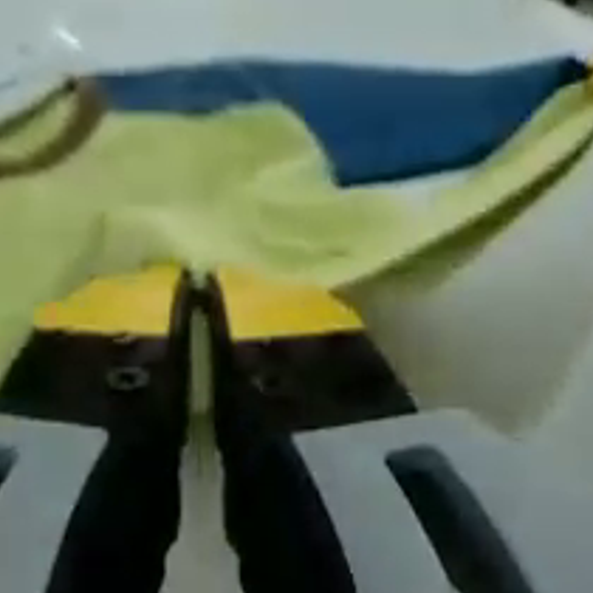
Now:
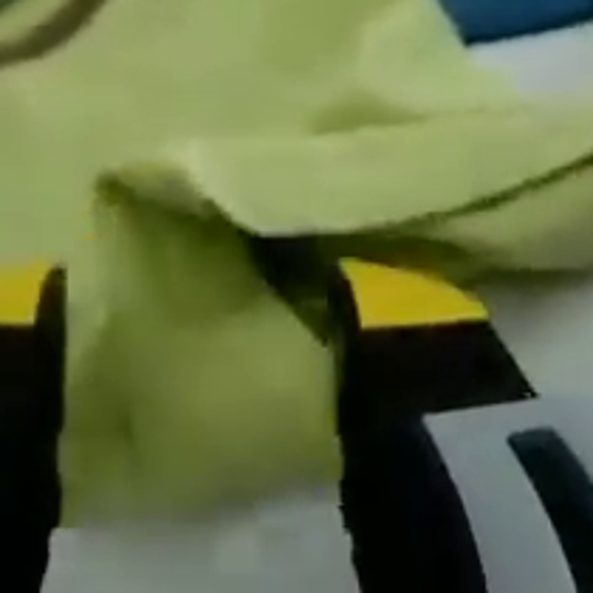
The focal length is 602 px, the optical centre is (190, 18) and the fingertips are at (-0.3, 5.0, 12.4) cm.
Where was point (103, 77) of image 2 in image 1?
[91, 190]
